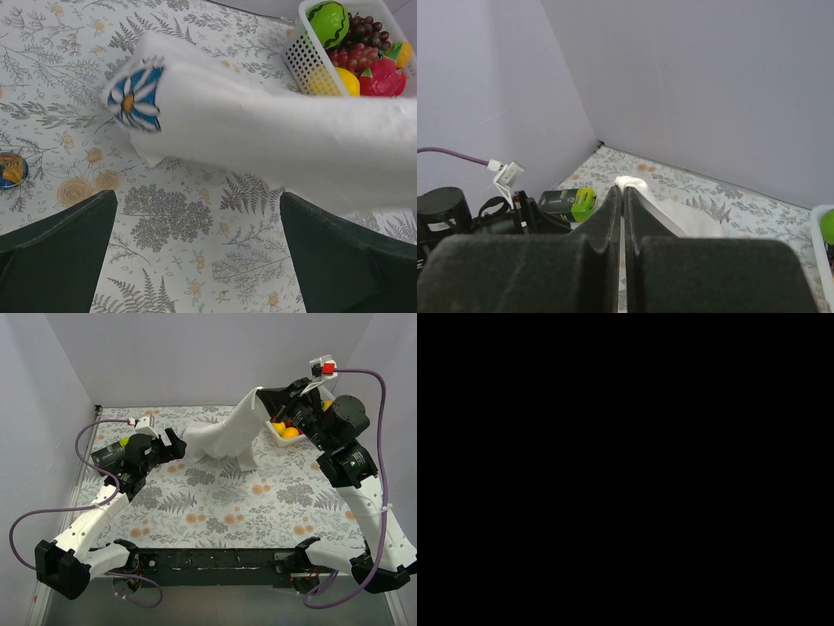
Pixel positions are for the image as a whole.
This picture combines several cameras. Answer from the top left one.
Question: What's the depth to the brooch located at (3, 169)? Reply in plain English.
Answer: 303mm.

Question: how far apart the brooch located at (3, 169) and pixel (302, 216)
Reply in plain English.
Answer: approx 326mm

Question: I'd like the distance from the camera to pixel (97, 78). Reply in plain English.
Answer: Estimated at 396mm.

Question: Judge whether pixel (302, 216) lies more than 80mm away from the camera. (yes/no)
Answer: Yes

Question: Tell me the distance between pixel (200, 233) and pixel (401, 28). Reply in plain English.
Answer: It comes to 743mm.

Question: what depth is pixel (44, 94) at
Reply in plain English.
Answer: 355mm, roughly.

